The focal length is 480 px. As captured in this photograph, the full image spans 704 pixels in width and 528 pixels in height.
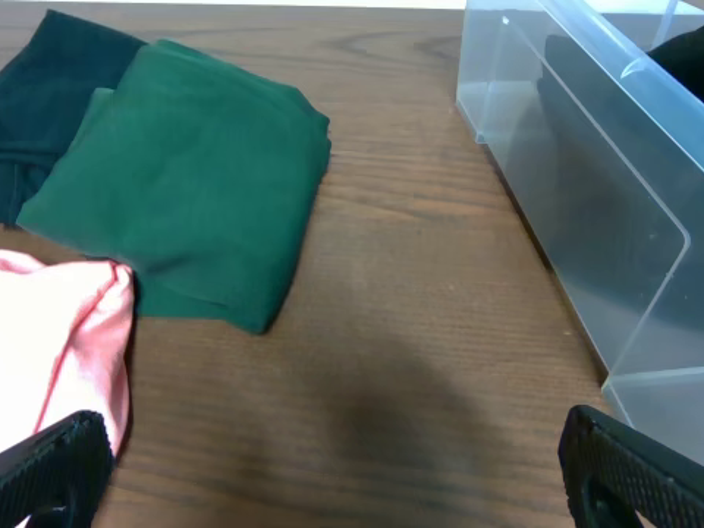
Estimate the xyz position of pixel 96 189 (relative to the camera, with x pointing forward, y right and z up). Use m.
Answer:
(0.215, -0.120, 0.035)

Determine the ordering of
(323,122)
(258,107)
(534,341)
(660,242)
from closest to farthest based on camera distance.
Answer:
(660,242) → (534,341) → (258,107) → (323,122)

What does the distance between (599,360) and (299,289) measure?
0.162 metres

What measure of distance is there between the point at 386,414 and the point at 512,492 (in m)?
0.062

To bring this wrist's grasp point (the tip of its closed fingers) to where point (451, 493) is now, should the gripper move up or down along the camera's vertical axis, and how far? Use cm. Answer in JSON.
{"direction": "down", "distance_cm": 6.4}

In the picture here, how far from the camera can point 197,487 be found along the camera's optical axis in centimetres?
20.1

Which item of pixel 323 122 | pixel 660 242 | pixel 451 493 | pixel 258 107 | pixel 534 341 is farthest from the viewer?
pixel 323 122

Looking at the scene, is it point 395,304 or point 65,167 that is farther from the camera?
point 395,304

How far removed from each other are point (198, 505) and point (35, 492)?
0.144 m

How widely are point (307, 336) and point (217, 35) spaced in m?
0.381

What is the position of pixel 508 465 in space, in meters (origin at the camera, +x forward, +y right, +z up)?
(0.214, 0.069, -0.089)

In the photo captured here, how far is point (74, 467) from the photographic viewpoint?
80 millimetres

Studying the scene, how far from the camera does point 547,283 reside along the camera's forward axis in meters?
0.283

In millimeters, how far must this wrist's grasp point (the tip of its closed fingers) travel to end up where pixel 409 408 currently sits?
143

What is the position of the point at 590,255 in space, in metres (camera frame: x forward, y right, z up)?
(0.221, 0.107, 0.004)

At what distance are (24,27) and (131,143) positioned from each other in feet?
1.352

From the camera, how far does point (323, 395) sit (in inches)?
9.12

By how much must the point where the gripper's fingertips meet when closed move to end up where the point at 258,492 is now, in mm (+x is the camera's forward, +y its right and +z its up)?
(106, -33, -64)

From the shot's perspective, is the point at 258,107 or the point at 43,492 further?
the point at 258,107

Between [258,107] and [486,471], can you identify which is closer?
[486,471]

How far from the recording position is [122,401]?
0.705 ft

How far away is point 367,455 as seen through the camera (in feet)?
0.700

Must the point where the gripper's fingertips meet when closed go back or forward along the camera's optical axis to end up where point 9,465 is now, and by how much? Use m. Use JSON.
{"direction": "back", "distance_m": 0.029}

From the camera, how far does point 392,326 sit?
260 mm

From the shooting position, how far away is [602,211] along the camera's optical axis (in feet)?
0.654

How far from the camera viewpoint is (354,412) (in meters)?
0.227

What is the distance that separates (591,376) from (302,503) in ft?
0.508
